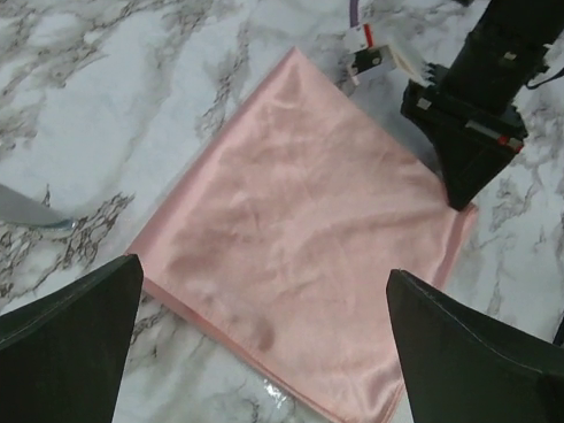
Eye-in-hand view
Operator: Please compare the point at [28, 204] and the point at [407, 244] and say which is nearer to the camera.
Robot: Looks like the point at [28, 204].
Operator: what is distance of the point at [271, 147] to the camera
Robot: 38.7 cm, roughly.
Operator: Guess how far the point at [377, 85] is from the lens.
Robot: Estimated at 45.4 cm.
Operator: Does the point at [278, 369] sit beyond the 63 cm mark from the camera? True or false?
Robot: false
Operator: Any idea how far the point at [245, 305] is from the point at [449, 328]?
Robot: Approximately 25.6 cm.
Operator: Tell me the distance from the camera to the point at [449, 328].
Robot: It's 9.5 cm away.
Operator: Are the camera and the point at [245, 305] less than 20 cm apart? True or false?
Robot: false
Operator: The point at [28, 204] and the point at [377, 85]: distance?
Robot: I get 33.0 cm.
